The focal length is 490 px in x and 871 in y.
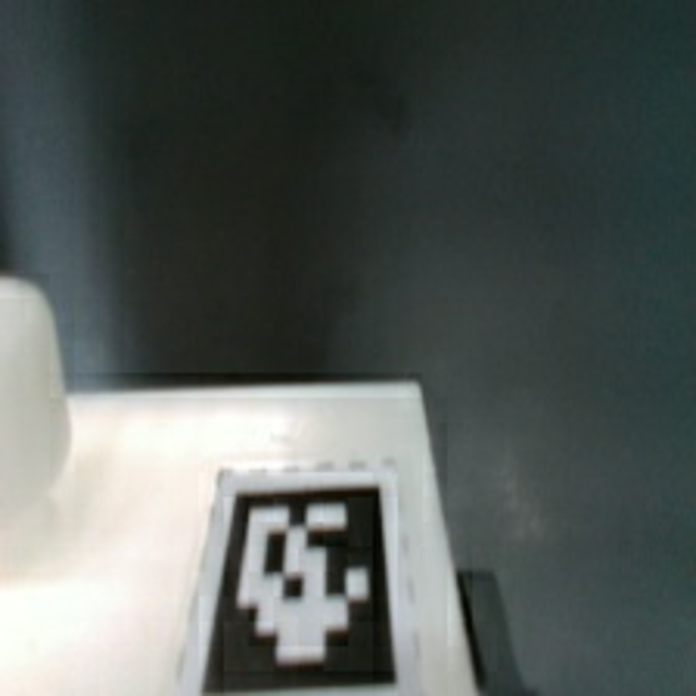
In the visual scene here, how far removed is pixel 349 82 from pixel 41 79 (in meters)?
0.077

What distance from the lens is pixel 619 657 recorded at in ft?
0.538

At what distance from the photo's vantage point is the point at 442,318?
0.455ft

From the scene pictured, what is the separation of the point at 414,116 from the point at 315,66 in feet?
0.087

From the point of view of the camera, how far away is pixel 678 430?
0.147 meters

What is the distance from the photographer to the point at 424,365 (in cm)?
14.2

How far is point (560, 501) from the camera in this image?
152 mm

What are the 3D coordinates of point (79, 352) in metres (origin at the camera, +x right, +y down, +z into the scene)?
(-0.077, 0.002, 0.139)

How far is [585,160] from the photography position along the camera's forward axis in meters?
0.130

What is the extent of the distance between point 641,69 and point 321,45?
8.2cm

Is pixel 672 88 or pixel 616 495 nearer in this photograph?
pixel 672 88

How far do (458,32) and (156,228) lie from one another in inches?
3.29

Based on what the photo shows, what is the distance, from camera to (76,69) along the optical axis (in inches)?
4.85

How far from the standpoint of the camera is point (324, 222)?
0.434 ft

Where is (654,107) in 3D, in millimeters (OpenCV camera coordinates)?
(78, -34, 128)

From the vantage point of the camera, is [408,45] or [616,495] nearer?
[408,45]

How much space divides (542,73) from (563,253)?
0.028 m

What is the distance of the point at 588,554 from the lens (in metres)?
0.156

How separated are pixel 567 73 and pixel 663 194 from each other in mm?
34

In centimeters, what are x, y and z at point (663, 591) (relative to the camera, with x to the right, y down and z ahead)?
(10.0, 4.5, 15.9)
